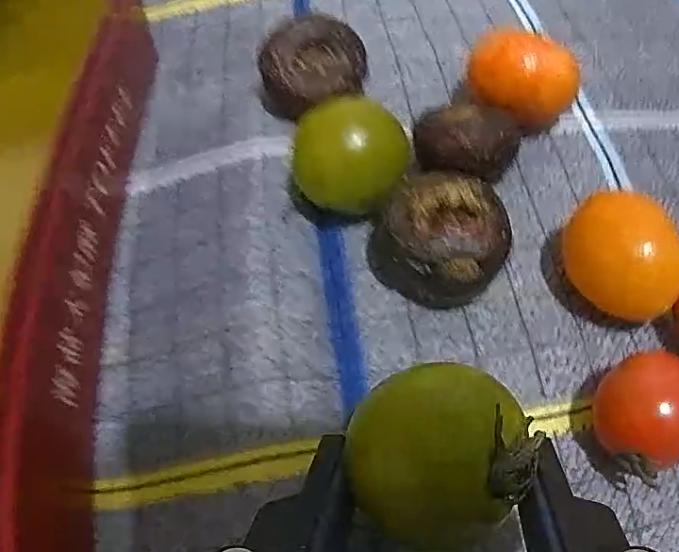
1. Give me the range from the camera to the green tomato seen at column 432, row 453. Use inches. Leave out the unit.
4.0
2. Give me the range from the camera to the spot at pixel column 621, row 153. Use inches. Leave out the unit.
7.6
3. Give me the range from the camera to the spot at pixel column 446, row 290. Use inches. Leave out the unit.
6.1
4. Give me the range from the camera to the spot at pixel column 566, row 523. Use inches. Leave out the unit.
3.2
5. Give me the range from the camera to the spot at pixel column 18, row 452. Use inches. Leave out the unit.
4.4
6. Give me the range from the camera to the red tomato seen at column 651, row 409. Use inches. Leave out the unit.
4.7
